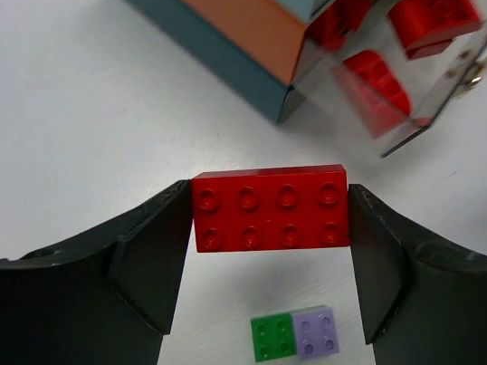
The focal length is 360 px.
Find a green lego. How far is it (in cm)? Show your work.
Location: (272, 331)
Endpoints: (252, 340), (293, 334)
Size in the image = sqrt((293 - 252)^2 + (340 - 334)^2) = 41 px
Real size: about 3.3 cm
Distance from the camera = focal length * real size / size in the image = 360 * 3.3 / 41 = 29.0 cm
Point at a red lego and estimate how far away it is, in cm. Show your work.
Location: (431, 16)
Endpoints: (396, 32), (470, 1)
Size in the image = sqrt((470 - 396)^2 + (32 - 1)^2) = 80 px
Real size: about 5.4 cm
Distance from the camera = focal length * real size / size in the image = 360 * 5.4 / 80 = 24.3 cm
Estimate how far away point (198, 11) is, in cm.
26.8
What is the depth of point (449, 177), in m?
0.350
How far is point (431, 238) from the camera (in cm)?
8.8
